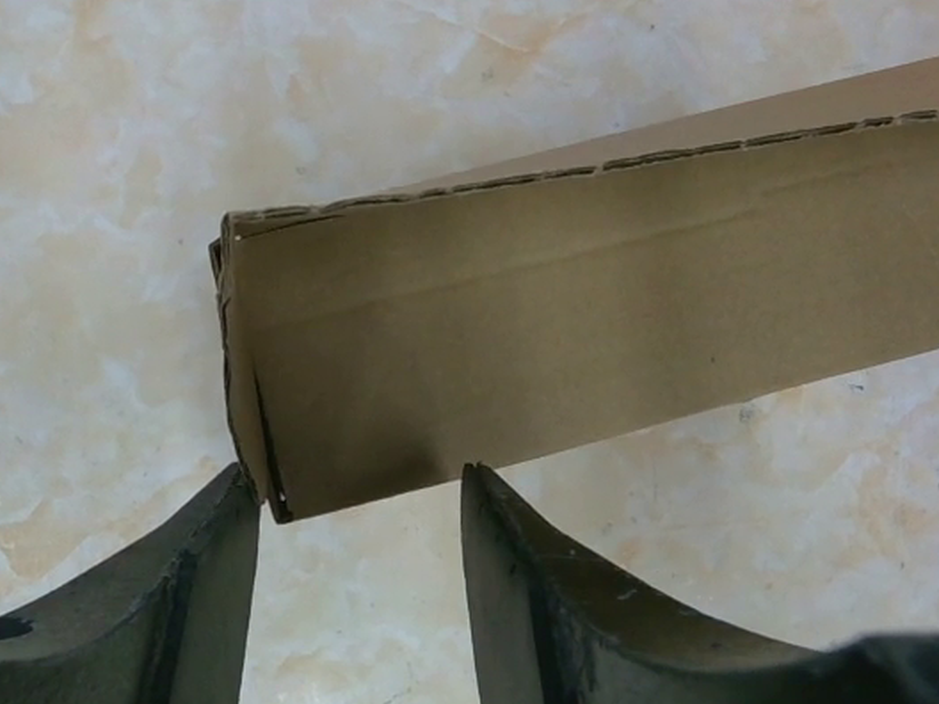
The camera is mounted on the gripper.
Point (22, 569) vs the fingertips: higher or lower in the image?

lower

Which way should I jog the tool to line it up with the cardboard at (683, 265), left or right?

right

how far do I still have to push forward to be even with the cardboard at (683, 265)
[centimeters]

4.0

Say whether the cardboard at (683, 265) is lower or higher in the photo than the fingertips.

higher

